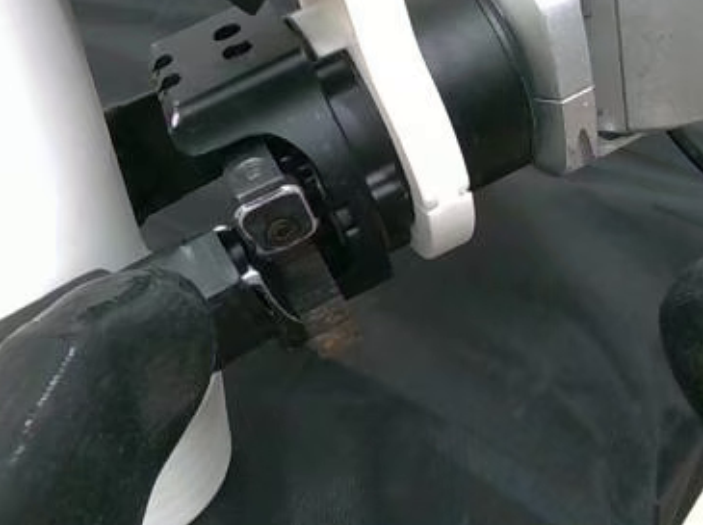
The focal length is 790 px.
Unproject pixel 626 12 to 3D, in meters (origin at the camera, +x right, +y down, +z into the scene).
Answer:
(0.053, -0.048, 0.148)

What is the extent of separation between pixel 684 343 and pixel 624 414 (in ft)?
0.53

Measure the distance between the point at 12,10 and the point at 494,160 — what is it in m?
0.09

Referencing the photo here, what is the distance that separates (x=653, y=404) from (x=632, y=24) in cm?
14.1

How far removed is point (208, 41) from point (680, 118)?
0.10 meters

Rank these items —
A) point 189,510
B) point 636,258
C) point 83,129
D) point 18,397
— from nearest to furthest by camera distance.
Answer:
point 18,397 → point 83,129 → point 189,510 → point 636,258

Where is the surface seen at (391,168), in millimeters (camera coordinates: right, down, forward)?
(8, -17, 145)

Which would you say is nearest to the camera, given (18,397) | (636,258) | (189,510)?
(18,397)

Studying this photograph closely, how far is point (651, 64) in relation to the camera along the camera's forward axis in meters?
0.15

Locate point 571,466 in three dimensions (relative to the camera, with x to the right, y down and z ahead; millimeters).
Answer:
(66, 61, 235)

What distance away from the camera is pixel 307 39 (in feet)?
0.47

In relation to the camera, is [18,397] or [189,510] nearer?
[18,397]

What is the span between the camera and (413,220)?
15.4 cm

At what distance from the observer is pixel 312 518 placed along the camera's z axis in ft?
0.73

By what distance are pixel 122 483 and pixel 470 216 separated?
0.10 meters

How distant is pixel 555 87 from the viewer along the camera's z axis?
0.15m

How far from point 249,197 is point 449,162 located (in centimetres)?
3.8

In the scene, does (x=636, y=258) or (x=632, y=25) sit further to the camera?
(x=636, y=258)

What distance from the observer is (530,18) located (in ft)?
0.48

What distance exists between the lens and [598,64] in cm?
15.5

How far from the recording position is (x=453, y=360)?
262mm

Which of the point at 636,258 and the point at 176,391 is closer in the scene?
the point at 176,391

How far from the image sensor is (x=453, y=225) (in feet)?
0.50
